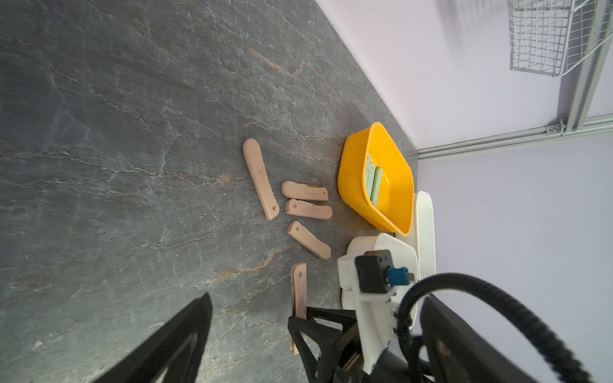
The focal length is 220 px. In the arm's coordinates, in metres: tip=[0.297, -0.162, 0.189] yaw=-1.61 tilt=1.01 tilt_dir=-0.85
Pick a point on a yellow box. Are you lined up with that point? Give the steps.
Yellow box: at (361, 201)
Spot straight below the gripper: (173, 265)
Gap right in the image ≈ 0.267 m
Gap up in the image ≈ 0.073 m
Image right, in the arm's axes = (cos(yaw), sin(yaw)) = (cos(-1.61), sin(-1.61)) = (-0.039, -0.999)
Image up, in the arm's axes = (-sin(yaw), cos(yaw)) = (0.999, -0.039)
Move = gap right × image right + gap up × image up = 0.267 × (-0.039, -0.999) + 0.073 × (0.999, -0.039) = (0.063, -0.270) m
Goal = tip + move = (0.297, -0.162) + (0.063, -0.270) = (0.360, -0.432) m
Length of the move = √(0.063² + (-0.270)²) = 0.277 m
Lined up (within 0.02 m)? 0.277 ≥ 0.02, so no
